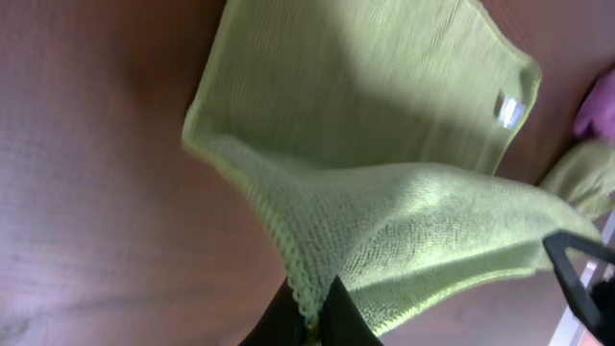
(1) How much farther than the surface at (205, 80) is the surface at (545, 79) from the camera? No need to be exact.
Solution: 194 millimetres.
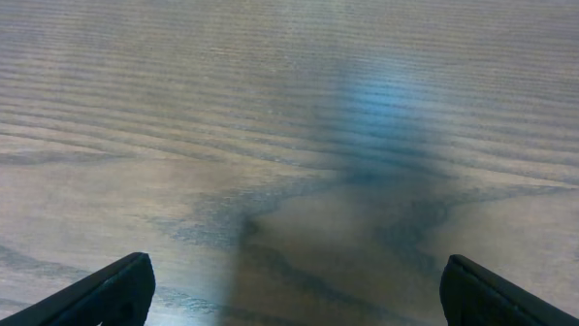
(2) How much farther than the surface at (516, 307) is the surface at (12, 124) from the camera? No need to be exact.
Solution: 135 millimetres.
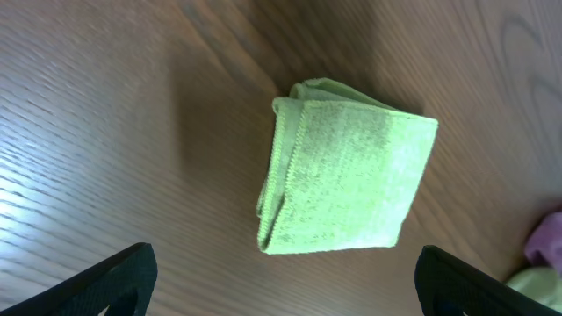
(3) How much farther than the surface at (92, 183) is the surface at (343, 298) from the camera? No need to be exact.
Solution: 119 millimetres.
